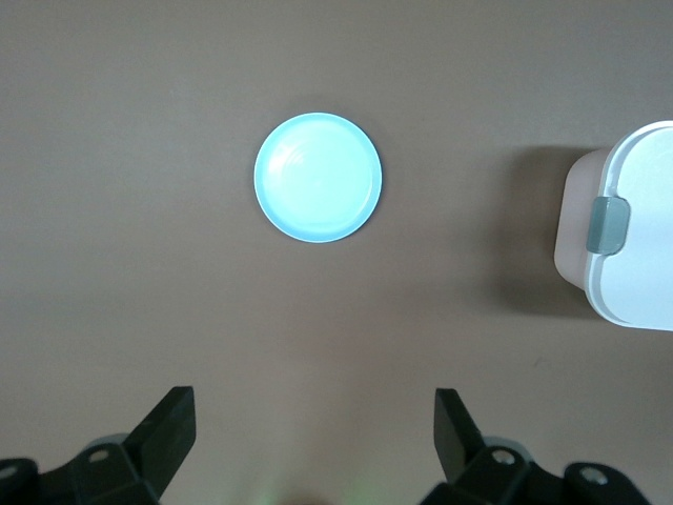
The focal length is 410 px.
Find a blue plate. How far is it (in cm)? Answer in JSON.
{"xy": [319, 163], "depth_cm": 59.8}
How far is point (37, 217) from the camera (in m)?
0.633
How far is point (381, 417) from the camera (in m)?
0.679
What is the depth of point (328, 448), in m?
0.692
